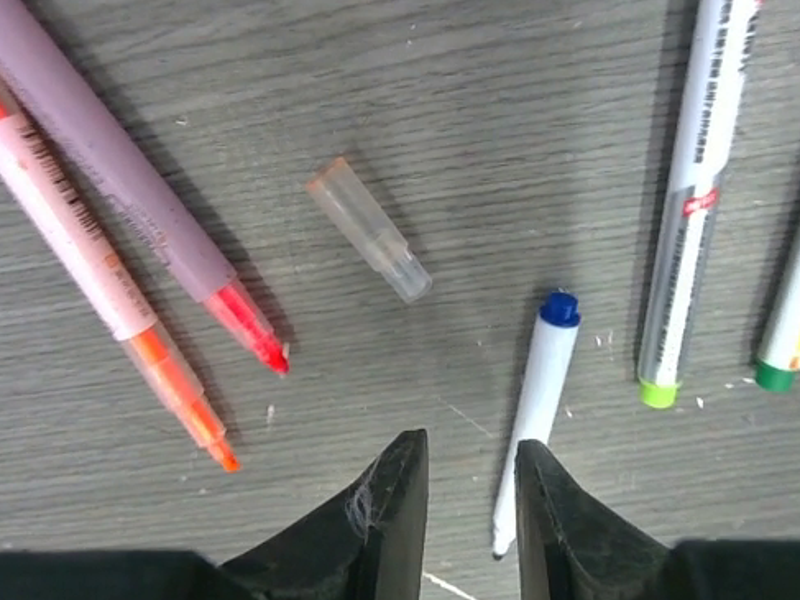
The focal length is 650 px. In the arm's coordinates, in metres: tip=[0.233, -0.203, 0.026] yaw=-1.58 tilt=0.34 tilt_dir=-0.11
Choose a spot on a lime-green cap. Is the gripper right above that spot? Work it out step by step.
Lime-green cap: at (777, 380)
Spot straight below the gripper: (462, 396)
Gap right in the image: about 0.076 m
Gap up in the image: about 0.010 m
Image right, in the arm's axes = (cos(yaw), sin(yaw)) = (cos(-1.58), sin(-1.58)) = (-0.009, -1.000)
Image up, in the arm's axes = (-sin(yaw), cos(yaw)) = (1.000, -0.009)
Move = gap right * image right + gap up * image up = 0.076 * (-0.009, -1.000) + 0.010 * (1.000, -0.009) = (0.009, -0.076) m
New position = tip + move = (0.233, -0.203) + (0.009, -0.076) = (0.242, -0.279) m
Length of the move = sqrt(0.009^2 + (-0.076)^2) = 0.077 m
Lined up (within 0.02 m)? 0.077 >= 0.02, so no
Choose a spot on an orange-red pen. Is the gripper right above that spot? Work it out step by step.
Orange-red pen: at (0, 127)
Spot straight below the gripper: (462, 396)
Gap right in the image: about -0.088 m
Gap up in the image: about 0.067 m
Image right, in the arm's axes = (cos(yaw), sin(yaw)) = (cos(-1.58), sin(-1.58)) = (-0.009, -1.000)
Image up, in the arm's axes = (-sin(yaw), cos(yaw)) = (1.000, -0.009)
Move = gap right * image right + gap up * image up = -0.088 * (-0.009, -1.000) + 0.067 * (1.000, -0.009) = (0.068, 0.087) m
New position = tip + move = (0.233, -0.203) + (0.068, 0.087) = (0.301, -0.116) m
Length of the move = sqrt(0.068^2 + 0.087^2) = 0.110 m
Lined up (within 0.02 m)? 0.110 >= 0.02, so no
